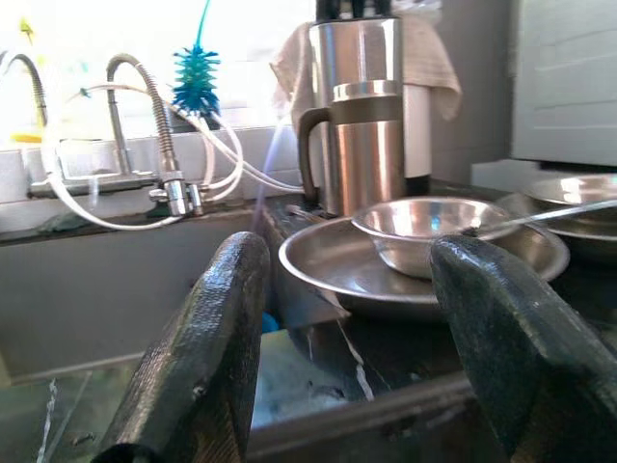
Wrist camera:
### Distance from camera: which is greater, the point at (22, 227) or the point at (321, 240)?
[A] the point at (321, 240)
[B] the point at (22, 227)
B

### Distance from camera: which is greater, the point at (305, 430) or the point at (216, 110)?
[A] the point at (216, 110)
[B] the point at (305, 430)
A

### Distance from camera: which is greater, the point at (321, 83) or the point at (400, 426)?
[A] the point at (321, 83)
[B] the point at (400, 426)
A

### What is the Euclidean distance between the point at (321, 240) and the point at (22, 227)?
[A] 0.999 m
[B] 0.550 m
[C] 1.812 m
B

